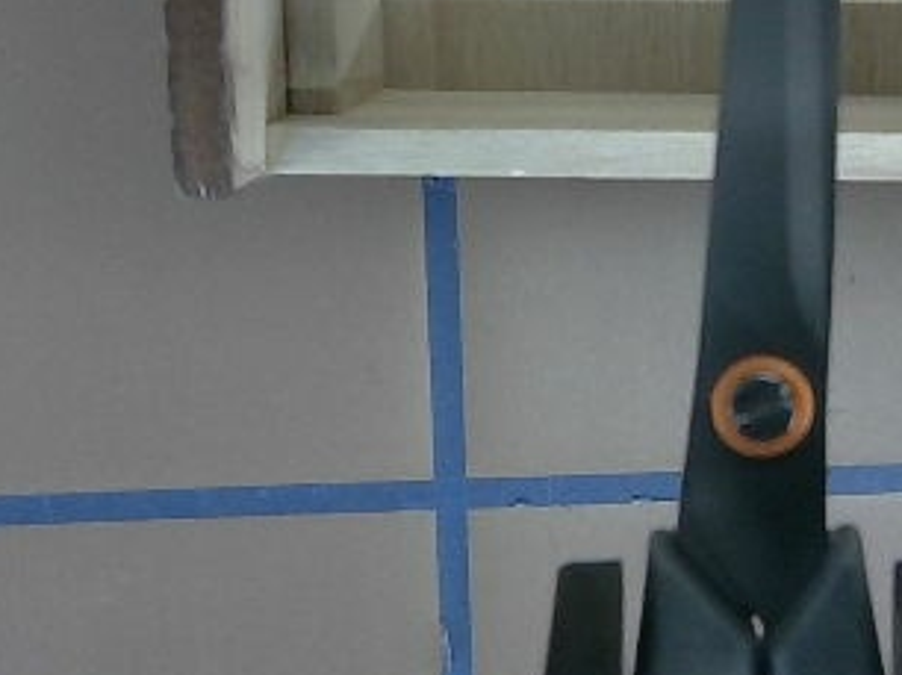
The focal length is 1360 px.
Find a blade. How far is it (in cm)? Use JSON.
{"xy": [750, 529], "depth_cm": 13.9}
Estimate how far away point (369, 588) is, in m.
0.431
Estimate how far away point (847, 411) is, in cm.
43.3
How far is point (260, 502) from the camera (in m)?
0.422
